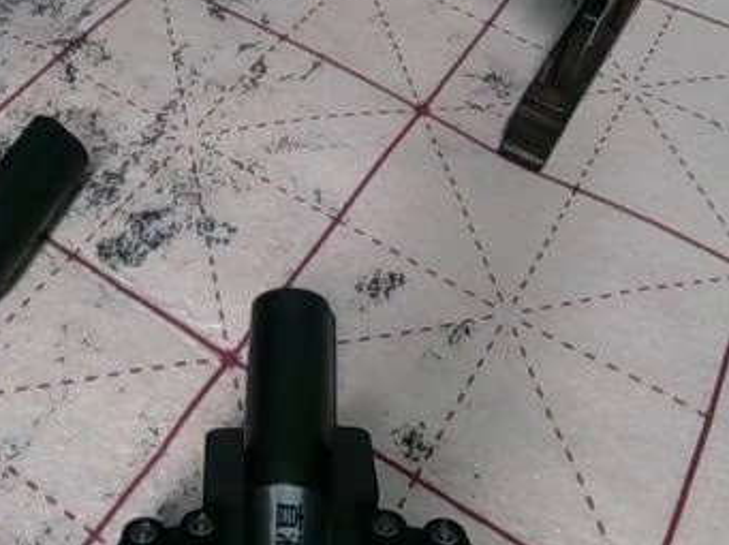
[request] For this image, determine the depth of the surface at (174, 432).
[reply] ~18.5 centimetres.
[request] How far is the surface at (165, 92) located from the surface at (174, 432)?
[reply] ~10.3 centimetres.
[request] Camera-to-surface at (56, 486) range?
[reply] ~17.5 centimetres.
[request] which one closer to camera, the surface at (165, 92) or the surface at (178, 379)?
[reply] The surface at (178, 379).
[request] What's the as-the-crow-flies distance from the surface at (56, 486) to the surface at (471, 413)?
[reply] ~9.2 centimetres.
